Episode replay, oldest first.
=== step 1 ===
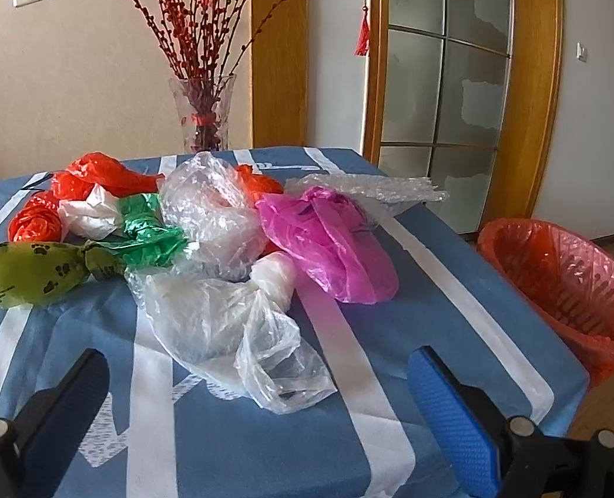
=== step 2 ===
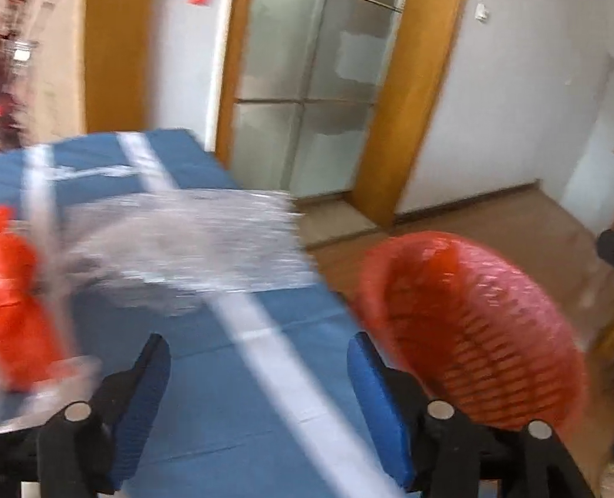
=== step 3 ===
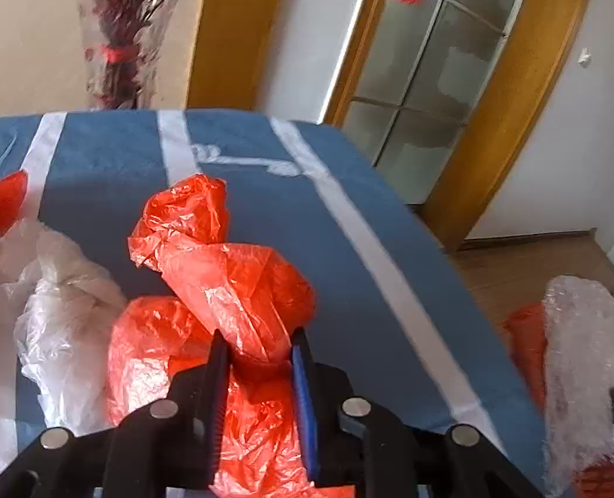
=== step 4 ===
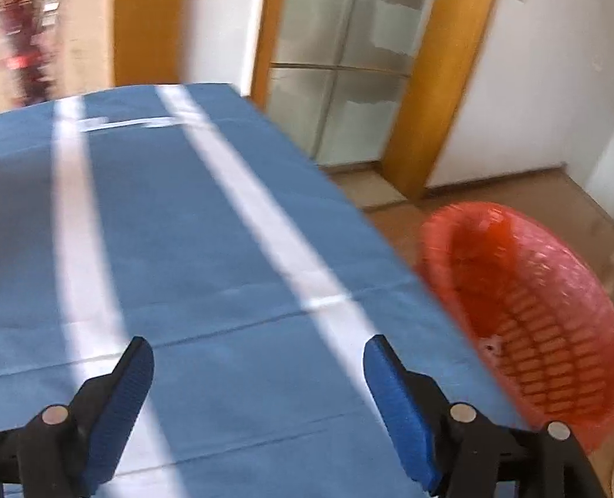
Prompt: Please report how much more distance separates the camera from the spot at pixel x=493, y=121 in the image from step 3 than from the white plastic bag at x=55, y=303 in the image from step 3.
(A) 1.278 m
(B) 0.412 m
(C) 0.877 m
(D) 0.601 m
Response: A

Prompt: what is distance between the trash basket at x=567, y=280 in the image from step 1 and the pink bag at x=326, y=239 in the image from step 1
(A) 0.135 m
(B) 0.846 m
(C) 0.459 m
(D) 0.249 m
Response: C

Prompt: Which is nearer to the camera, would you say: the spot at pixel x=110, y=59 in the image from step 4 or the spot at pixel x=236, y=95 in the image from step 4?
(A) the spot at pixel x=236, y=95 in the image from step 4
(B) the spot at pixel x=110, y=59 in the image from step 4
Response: A

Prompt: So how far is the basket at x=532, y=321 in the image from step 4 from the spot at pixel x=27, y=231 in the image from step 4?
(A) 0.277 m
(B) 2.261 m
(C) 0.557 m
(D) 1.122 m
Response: C

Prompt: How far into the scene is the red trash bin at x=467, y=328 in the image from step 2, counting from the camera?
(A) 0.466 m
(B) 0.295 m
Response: A

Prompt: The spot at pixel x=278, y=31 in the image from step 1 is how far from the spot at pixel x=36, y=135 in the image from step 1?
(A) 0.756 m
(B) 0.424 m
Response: A

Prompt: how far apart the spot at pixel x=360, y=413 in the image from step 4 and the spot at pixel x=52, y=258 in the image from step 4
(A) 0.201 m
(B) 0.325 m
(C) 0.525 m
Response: A

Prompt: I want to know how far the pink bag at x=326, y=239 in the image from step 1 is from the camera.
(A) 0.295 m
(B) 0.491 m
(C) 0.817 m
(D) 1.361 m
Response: A

